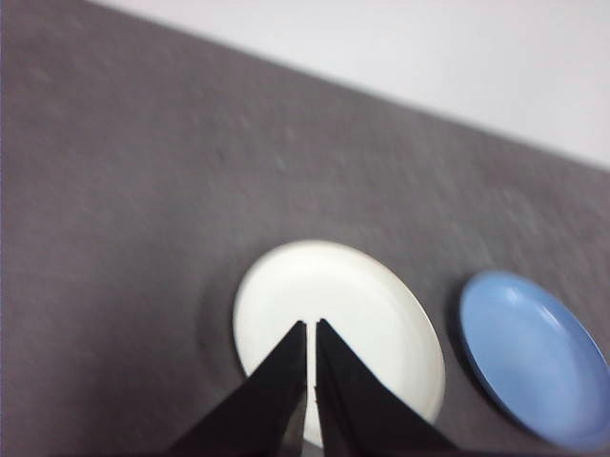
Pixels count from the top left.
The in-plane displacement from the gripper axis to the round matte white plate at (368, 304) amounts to 57 millimeters to the right and 159 millimeters down.
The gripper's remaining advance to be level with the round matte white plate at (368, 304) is 288 millimeters.
